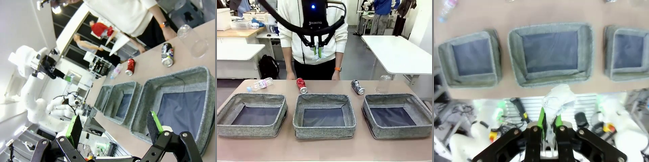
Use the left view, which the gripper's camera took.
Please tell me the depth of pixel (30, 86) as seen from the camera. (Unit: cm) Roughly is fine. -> 60 cm
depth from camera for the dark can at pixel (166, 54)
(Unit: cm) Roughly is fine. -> 50 cm
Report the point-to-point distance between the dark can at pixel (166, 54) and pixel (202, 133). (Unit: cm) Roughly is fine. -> 39 cm
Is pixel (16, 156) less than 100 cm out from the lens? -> nope
